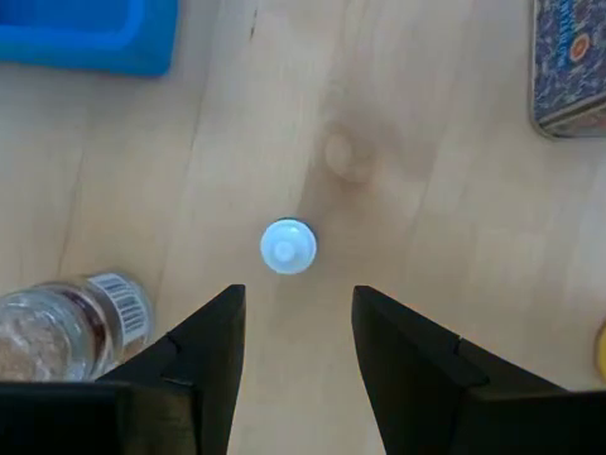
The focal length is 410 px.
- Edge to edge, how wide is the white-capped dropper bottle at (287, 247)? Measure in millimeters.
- 19 mm
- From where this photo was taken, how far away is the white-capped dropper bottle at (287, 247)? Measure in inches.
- 5.1 in
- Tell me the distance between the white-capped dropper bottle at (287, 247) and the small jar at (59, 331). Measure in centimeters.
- 7.3 cm
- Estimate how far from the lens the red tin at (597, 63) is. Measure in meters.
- 0.113 m
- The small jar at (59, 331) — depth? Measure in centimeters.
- 12.2 cm
